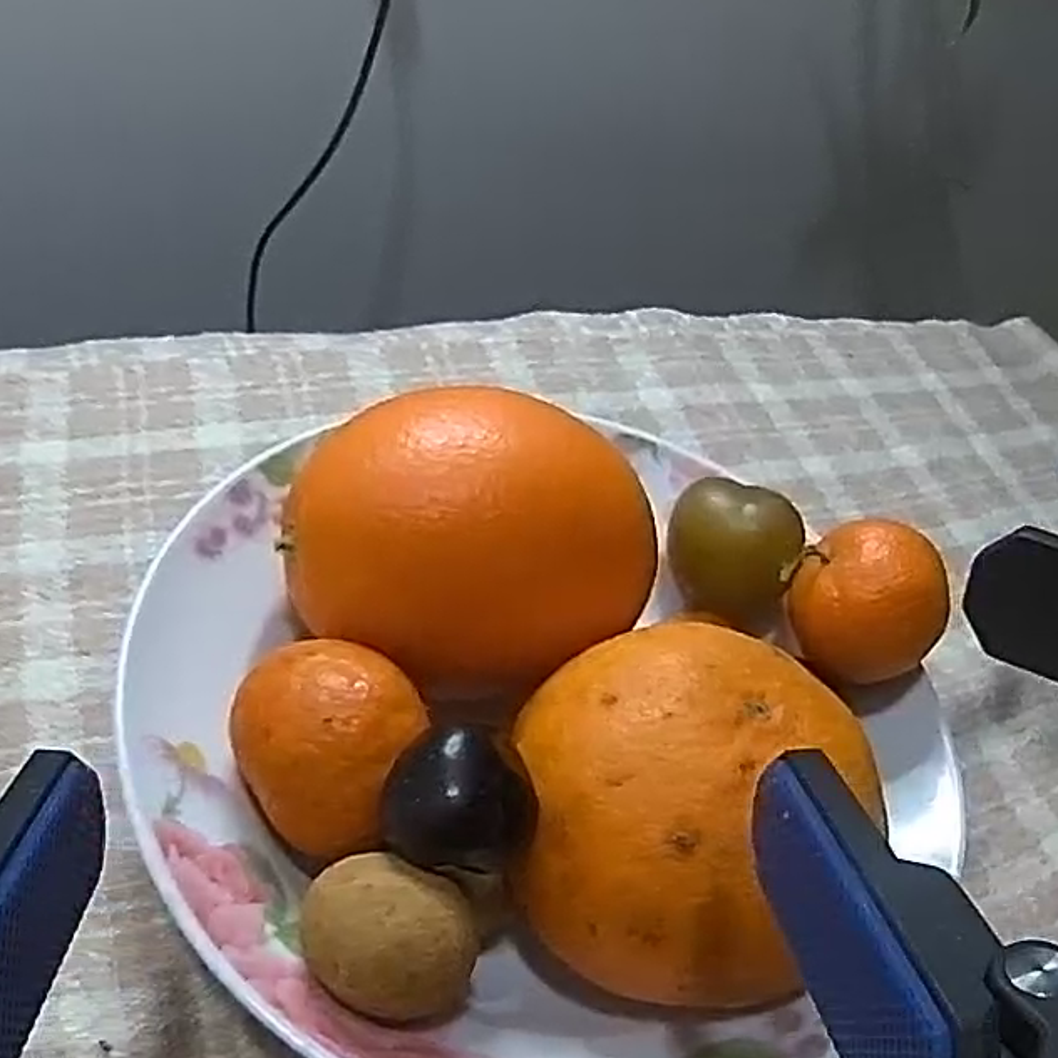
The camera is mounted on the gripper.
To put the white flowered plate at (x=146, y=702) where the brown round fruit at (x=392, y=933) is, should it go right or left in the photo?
Right
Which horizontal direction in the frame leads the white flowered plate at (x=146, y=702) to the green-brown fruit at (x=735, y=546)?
Right
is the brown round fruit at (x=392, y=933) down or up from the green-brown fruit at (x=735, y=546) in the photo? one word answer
Down
